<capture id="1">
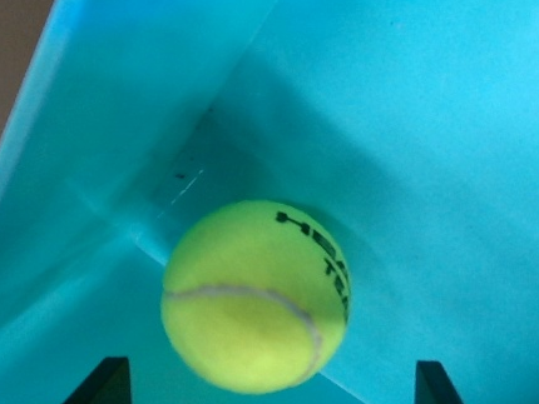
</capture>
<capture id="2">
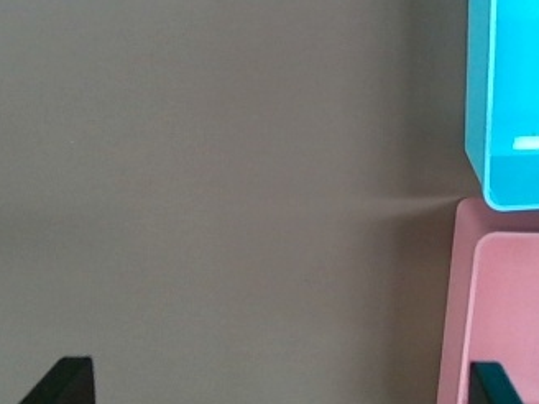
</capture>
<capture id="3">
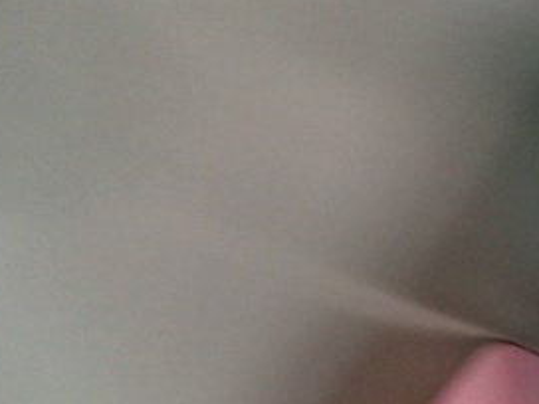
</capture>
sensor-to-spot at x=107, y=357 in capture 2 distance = 61.0cm
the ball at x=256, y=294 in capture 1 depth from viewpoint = 16.7cm
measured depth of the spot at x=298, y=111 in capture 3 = 29.5cm
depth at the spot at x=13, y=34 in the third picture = 28.3cm
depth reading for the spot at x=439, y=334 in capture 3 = 35.2cm
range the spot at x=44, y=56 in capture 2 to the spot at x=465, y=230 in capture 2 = 36.3cm
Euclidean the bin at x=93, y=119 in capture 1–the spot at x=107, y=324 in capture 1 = 11.7cm
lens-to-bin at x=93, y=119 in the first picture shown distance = 11.1cm
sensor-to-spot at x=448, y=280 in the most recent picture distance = 33.6cm
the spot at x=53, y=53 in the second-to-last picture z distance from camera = 51.0cm
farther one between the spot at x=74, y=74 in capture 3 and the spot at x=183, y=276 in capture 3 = the spot at x=183, y=276 in capture 3
